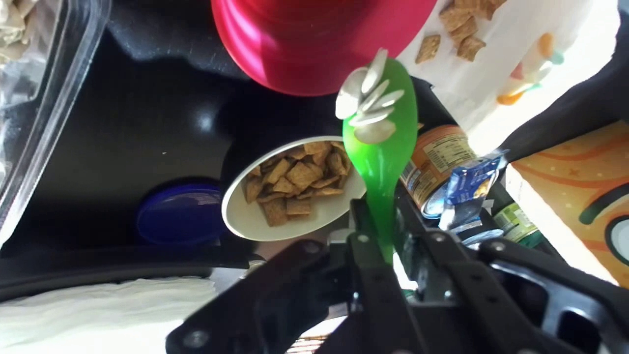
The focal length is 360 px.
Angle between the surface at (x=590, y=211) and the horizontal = 87°
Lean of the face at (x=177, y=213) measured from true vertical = 87°
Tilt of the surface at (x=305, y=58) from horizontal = 69°
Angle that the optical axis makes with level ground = 34°
